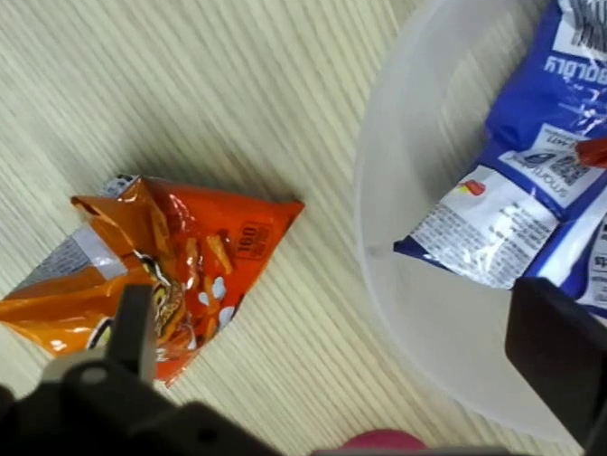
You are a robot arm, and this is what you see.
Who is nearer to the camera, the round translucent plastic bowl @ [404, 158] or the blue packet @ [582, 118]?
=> The blue packet
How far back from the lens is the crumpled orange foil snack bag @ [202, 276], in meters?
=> 0.263 m
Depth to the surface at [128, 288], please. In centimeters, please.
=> 14.8 cm
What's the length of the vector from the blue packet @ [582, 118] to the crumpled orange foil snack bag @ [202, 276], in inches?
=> 6.0 in
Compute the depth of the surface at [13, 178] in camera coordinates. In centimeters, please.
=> 28.7 cm
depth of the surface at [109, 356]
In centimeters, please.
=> 12.2 cm
